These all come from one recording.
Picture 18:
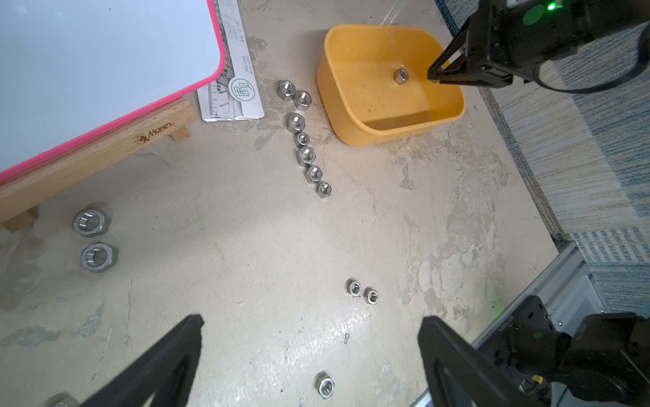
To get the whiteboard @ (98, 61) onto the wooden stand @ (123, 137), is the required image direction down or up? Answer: Down.
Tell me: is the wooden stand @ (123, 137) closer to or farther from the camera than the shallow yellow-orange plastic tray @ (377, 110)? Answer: Closer.
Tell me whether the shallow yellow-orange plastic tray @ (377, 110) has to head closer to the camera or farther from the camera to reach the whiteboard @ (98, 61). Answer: Closer.
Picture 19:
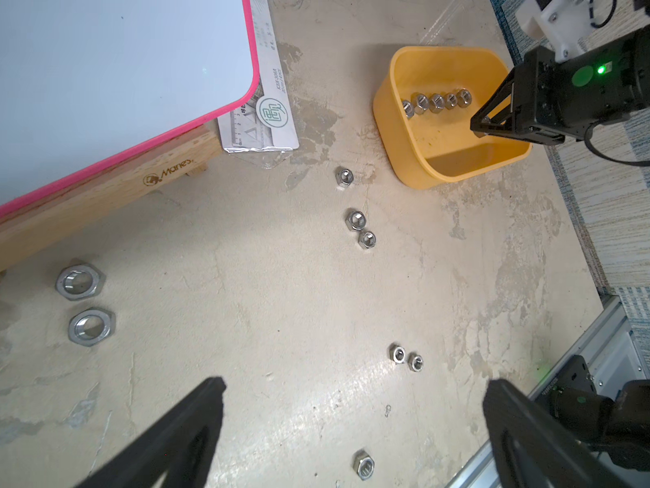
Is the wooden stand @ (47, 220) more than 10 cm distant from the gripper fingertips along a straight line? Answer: Yes.
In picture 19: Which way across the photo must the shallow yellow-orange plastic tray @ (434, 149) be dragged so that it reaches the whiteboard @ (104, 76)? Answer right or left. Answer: Left.
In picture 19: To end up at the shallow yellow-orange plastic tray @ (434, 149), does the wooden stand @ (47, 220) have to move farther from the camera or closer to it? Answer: Farther.
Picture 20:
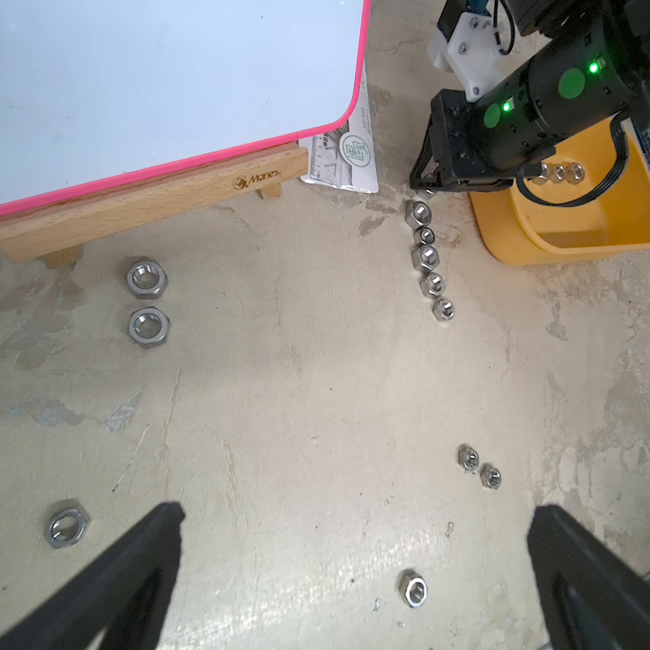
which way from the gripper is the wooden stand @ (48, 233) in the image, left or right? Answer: Left.
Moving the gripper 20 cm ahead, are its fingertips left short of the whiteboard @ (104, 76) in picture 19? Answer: No.
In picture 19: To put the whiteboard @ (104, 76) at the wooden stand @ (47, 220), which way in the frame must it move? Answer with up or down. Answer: Down.
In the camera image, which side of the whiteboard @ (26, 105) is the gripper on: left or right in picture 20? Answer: Right.
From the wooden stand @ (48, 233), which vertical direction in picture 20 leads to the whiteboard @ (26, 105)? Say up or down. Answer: Up.
